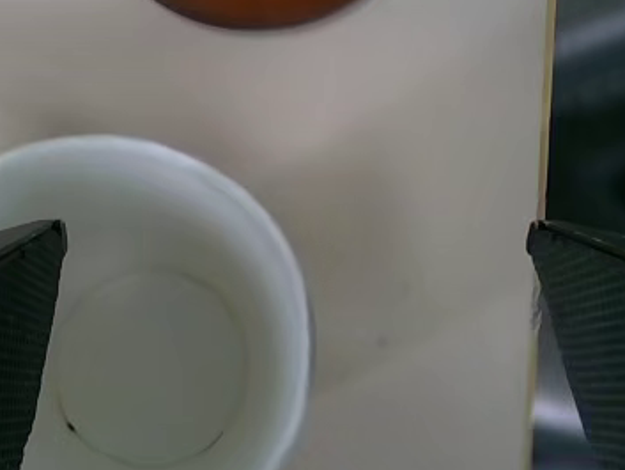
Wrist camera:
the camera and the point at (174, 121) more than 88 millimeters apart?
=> yep
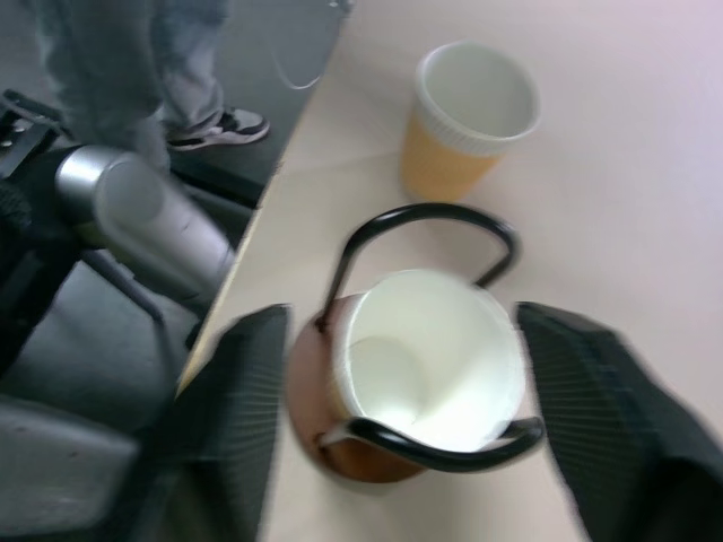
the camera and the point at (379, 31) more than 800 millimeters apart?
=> nope
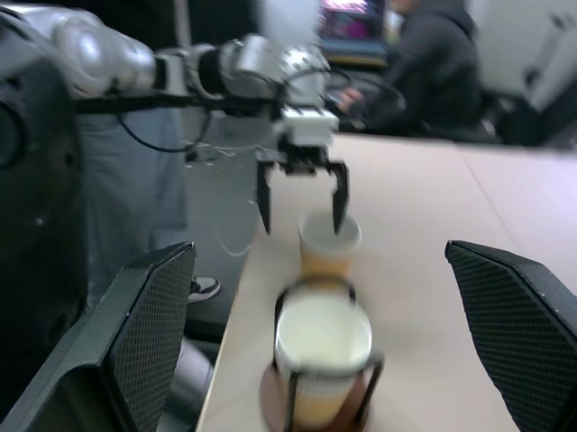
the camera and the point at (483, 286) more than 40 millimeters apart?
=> yep
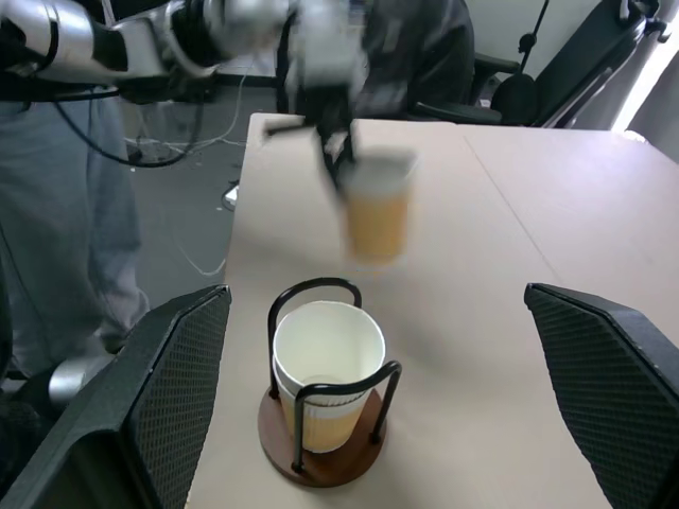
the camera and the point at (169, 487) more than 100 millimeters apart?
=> nope
